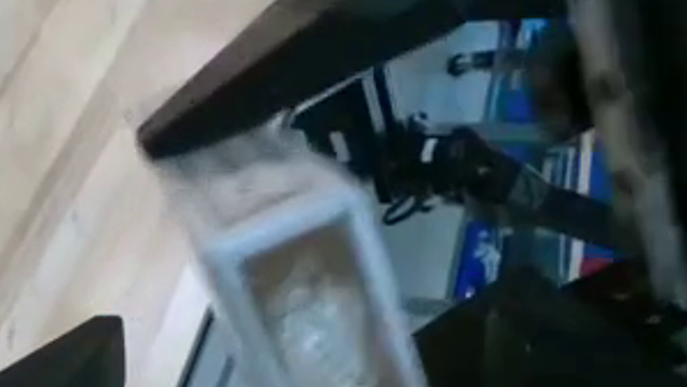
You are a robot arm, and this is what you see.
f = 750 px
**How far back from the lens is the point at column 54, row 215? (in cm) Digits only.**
33.2

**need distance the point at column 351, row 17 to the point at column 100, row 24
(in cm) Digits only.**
27.7

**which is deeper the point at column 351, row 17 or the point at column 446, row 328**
point at column 446, row 328

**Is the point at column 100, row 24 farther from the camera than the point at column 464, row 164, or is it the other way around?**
point at column 464, row 164

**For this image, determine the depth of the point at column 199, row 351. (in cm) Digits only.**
47.9

